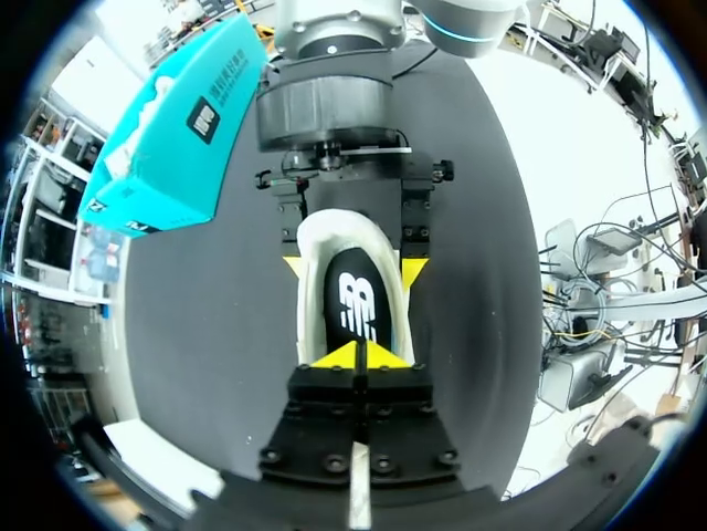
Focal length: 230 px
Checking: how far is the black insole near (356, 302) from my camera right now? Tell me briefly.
Close to 18.5 cm.

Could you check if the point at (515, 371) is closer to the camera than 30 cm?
yes

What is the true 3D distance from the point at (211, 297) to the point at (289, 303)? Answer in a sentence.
The distance is about 11.8 cm.

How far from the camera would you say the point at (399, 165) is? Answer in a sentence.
It's about 13.8 cm away.

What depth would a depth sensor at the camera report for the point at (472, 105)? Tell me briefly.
About 25.7 cm.

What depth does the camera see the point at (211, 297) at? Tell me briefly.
Maybe 25.5 cm.

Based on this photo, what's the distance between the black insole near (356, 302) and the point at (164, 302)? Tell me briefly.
Just about 32.0 cm.

